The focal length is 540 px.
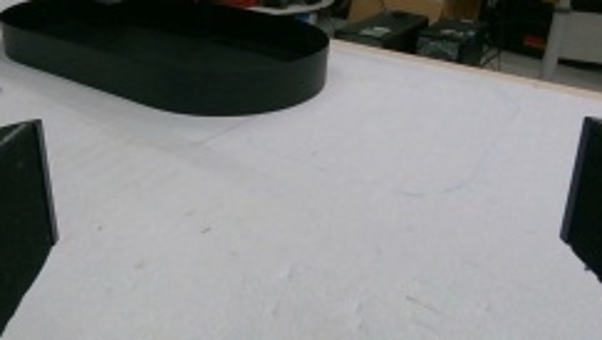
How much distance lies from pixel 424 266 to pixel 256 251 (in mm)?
65

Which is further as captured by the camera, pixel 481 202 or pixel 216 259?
pixel 481 202

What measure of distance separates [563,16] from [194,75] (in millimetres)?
1584

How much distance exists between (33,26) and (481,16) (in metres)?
2.57

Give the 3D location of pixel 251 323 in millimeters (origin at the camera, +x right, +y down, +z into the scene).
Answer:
(-17, 50, 182)

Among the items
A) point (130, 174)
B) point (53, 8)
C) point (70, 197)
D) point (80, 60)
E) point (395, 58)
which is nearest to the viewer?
point (70, 197)

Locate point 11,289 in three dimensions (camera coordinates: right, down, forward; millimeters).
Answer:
(-43, 18, 78)

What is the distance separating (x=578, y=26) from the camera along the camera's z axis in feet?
5.32

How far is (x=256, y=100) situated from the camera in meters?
0.33

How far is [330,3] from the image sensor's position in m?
3.08

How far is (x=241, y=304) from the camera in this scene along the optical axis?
0.622 feet

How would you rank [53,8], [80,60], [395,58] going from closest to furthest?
[80,60]
[395,58]
[53,8]

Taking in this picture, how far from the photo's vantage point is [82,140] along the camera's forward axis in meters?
0.29

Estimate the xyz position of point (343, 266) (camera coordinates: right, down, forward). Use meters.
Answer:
(0.015, 0.036, 0.211)

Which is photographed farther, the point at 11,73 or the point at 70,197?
the point at 11,73

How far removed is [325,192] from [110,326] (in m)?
0.12

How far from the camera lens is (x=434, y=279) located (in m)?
0.21

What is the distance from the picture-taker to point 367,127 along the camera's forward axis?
32.3 cm

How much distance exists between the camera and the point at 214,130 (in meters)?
0.31

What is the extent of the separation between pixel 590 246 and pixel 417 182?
17.8 cm

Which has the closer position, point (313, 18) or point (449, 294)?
point (449, 294)

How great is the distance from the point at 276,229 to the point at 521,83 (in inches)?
10.29

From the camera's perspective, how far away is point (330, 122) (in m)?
0.33
